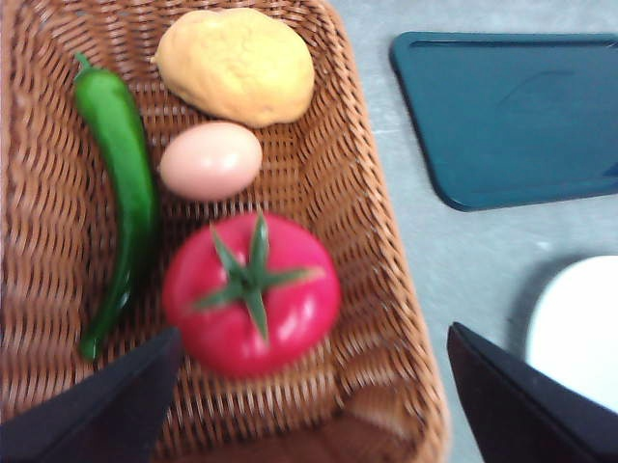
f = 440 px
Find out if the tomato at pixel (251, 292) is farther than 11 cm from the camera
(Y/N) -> Y
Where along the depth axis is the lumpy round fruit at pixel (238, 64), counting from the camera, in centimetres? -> About 25.3 cm from the camera.
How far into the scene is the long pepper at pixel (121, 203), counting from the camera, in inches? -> It's about 9.5 in away.
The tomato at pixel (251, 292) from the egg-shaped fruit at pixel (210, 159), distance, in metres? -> Somewhere around 0.094 m.
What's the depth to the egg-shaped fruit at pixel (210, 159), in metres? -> That's 0.249 m.
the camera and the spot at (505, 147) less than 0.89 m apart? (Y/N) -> Y
